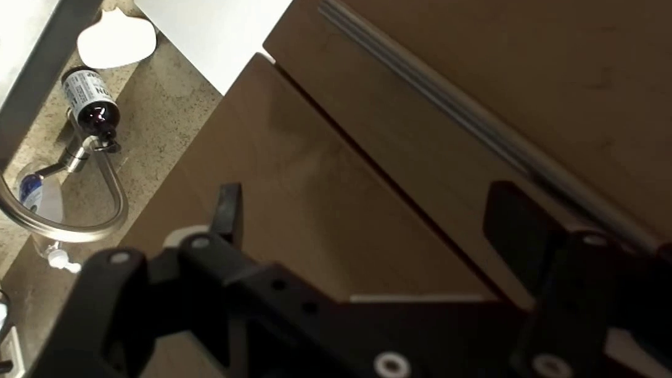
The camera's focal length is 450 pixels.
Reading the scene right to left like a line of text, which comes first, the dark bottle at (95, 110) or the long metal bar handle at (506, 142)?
the long metal bar handle
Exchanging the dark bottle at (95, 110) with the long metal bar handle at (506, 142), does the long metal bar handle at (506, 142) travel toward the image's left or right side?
left
